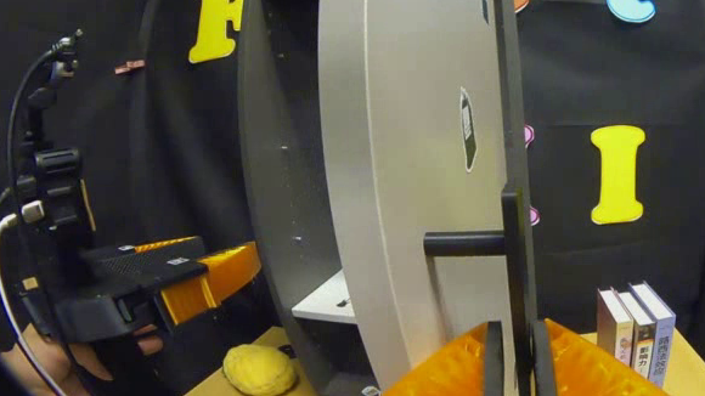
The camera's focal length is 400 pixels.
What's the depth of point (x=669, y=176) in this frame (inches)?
approximately 29.4 in
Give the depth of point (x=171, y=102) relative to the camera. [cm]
approximately 99.4 cm
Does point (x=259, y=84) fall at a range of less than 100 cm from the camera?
yes
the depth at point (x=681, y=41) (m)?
approximately 0.645 m
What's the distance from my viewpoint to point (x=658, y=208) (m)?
approximately 0.776 m
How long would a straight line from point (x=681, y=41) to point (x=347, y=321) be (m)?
approximately 1.052 m
